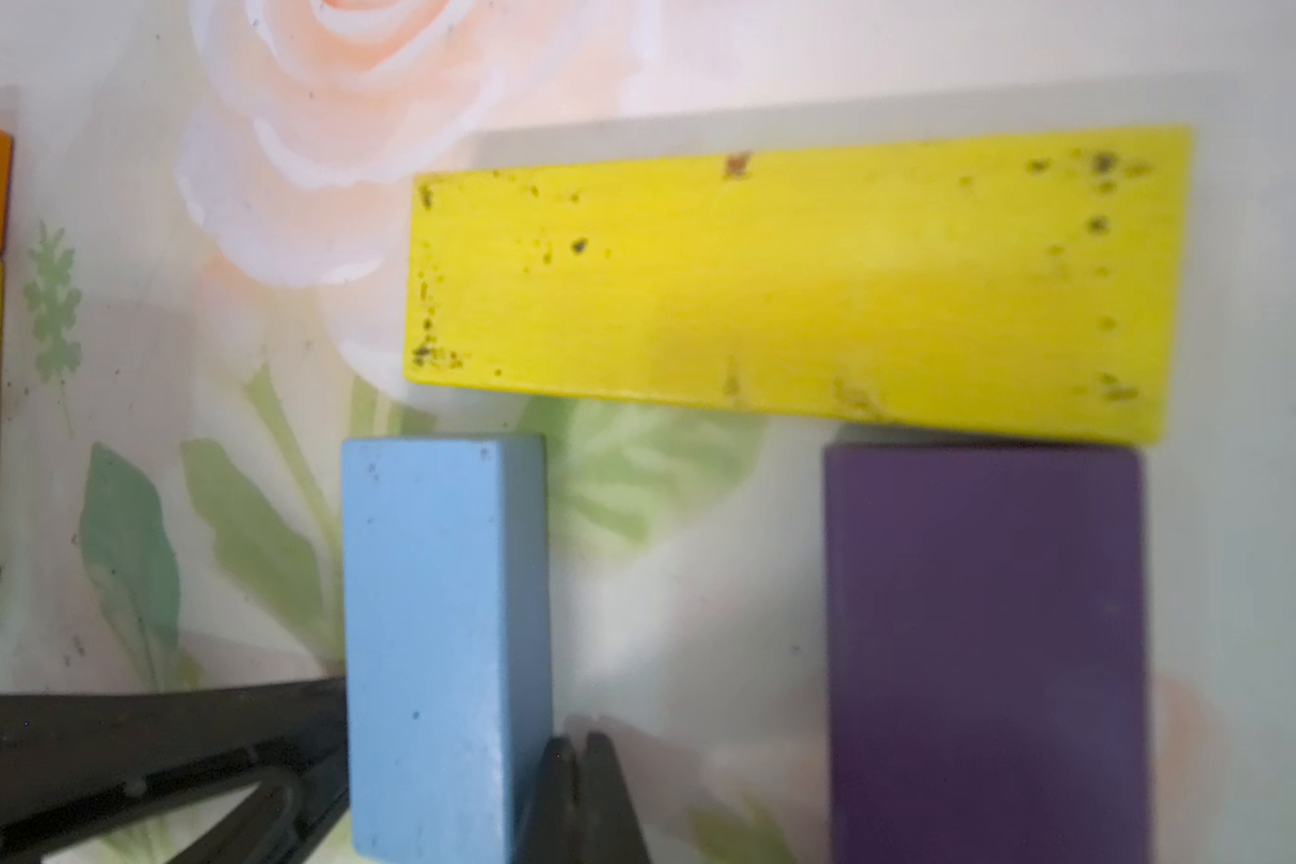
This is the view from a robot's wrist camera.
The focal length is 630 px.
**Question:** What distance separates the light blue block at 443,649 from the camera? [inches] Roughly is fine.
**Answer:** ~4 inches.

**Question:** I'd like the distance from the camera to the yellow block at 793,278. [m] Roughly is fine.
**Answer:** ~0.07 meters.

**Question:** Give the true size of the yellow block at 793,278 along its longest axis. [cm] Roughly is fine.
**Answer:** ~9 centimeters.

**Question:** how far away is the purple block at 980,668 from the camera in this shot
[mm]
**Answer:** ~66 millimeters.

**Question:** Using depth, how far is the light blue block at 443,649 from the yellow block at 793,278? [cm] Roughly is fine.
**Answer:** ~7 centimeters.

